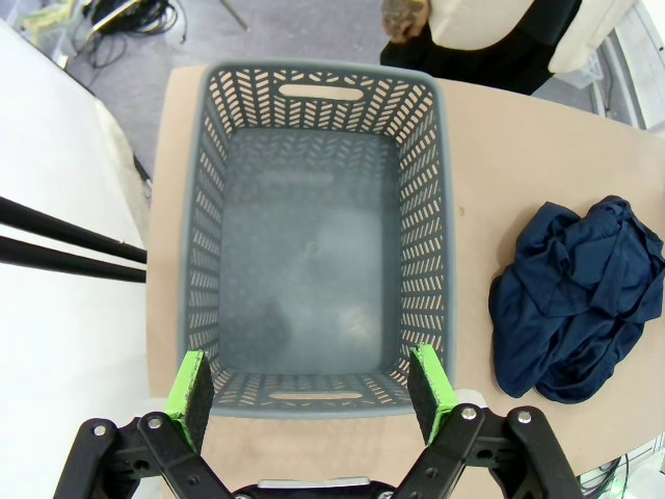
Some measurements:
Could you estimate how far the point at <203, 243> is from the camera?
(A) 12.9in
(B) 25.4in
A
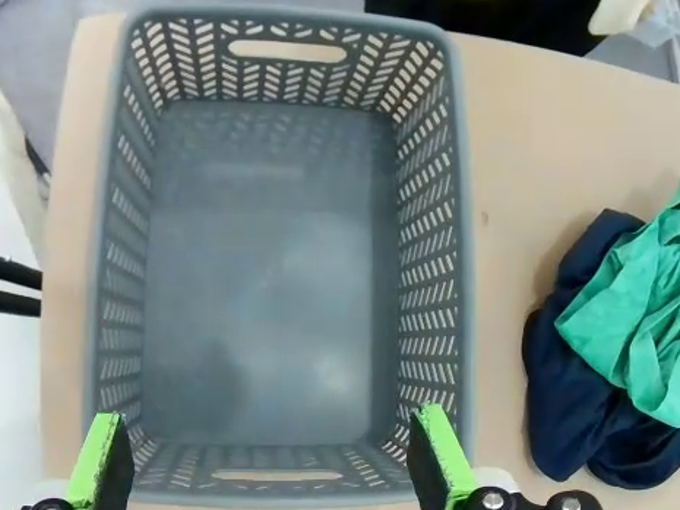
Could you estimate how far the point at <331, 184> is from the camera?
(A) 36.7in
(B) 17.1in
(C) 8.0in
B
